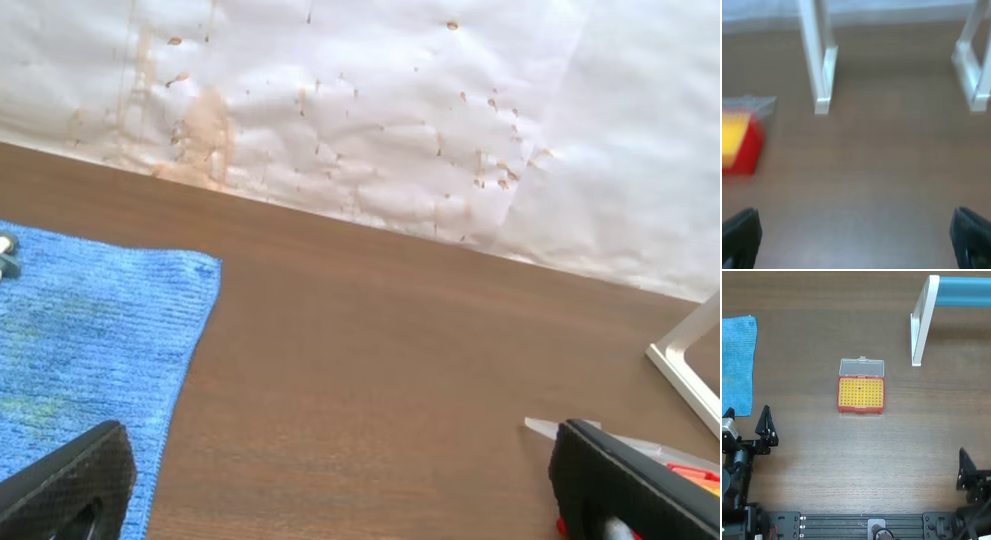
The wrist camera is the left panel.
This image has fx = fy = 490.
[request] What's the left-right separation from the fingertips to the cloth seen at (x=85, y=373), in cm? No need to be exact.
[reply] left: 17 cm
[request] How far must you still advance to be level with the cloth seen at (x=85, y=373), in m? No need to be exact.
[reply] 0.16 m
